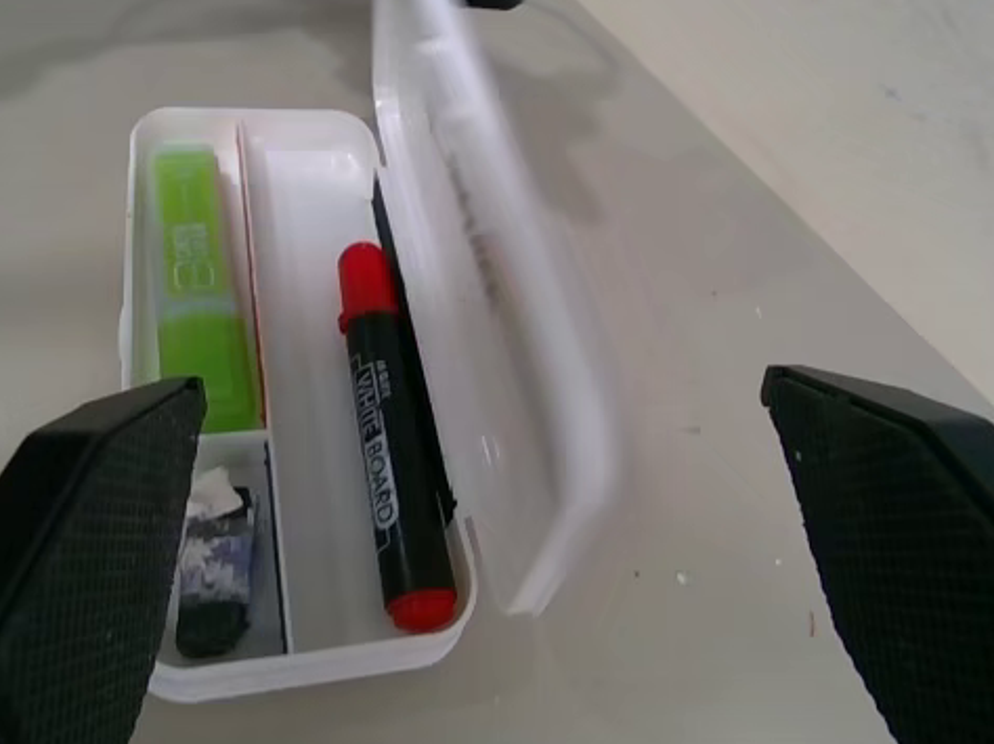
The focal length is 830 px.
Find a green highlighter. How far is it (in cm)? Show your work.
Position in the image: (202, 325)
Edge pixels: (159, 295), (233, 286)
Span in pixels = √((233 − 159)² + (295 − 286)²) = 75 px
Real span ≈ 2.3 cm
Distance = focal length × real span ÷ span in pixels = 830 × 2.3 ÷ 75 = 25.5 cm
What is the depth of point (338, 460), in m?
0.237
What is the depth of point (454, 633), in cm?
20.0
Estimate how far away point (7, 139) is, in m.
0.300
